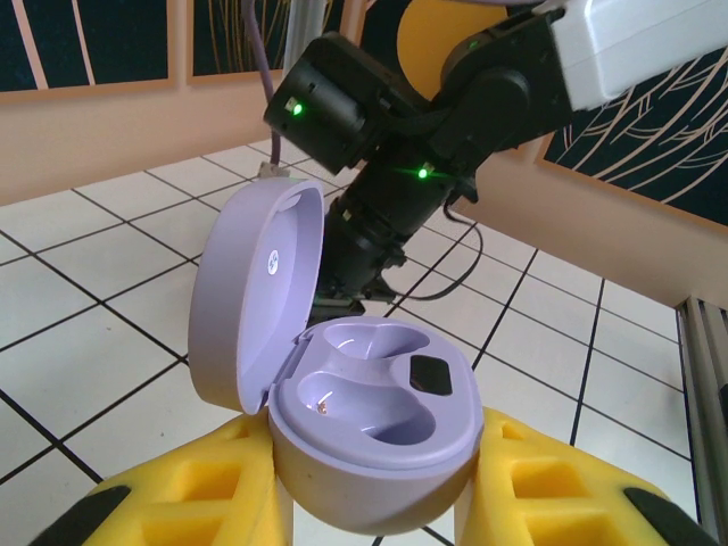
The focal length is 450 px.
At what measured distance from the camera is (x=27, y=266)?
0.410 metres

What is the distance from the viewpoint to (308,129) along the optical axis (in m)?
0.269

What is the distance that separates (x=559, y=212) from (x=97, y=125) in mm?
661

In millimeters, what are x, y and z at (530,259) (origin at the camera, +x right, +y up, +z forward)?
(242, 22, 644)

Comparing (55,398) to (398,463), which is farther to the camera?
(55,398)

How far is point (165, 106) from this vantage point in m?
0.616

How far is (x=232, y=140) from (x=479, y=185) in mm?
423

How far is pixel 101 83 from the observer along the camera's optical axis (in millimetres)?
525

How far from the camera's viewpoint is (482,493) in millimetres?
62

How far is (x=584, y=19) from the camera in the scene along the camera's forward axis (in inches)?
8.51

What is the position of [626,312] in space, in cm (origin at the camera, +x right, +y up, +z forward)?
(34.4, -4.8, 58.1)

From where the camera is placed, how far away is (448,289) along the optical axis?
0.533 metres

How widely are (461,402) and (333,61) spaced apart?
22.9 centimetres

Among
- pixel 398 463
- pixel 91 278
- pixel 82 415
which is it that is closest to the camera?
pixel 398 463

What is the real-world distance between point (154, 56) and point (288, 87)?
1.377 feet

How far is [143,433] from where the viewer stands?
303mm

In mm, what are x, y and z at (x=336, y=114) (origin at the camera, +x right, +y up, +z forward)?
(-15, 94, 262)

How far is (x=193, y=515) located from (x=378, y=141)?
0.819 feet

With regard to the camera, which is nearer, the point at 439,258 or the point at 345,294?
the point at 345,294

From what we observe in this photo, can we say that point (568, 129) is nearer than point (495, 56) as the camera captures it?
No

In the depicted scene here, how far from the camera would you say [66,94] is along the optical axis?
19.54 inches

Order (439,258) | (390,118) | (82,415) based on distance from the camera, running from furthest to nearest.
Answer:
1. (439,258)
2. (82,415)
3. (390,118)

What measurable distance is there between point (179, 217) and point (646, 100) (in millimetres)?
628
